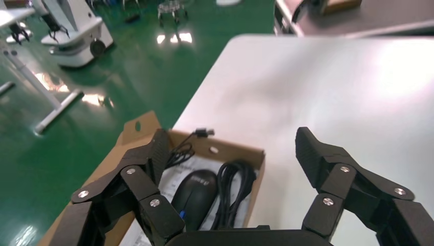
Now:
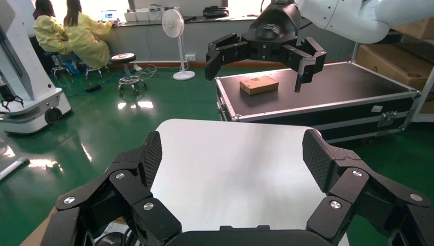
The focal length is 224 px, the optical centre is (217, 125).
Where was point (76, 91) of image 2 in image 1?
[115, 22]
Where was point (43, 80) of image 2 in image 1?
[83, 7]
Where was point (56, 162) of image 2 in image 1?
[106, 96]
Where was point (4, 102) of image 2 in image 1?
[52, 33]
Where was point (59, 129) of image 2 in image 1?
[104, 62]
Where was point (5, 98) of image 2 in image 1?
[51, 27]
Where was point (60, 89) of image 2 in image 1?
[100, 19]
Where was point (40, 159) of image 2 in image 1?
[92, 92]
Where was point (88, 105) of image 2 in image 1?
[129, 37]
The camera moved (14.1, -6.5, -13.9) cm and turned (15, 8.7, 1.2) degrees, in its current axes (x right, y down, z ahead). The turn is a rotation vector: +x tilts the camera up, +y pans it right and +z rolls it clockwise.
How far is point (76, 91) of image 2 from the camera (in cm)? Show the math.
In image 1: (115, 22)
Lens distortion: small
With the camera's turn undone = (115, 22) rotated by (-15, -8.7, -1.2) degrees = (80, 84)
Disparity in y = 84 - 91 = -7 px, too small to triangulate
Depth ≈ 278.0 cm
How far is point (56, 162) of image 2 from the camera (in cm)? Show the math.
In image 1: (106, 96)
Lens distortion: small
With the camera's turn undone = (106, 96) rotated by (-15, -8.7, -1.2) degrees = (59, 158)
Disparity in y = 158 - 162 = -4 px, too small to triangulate
Depth ≈ 172.4 cm
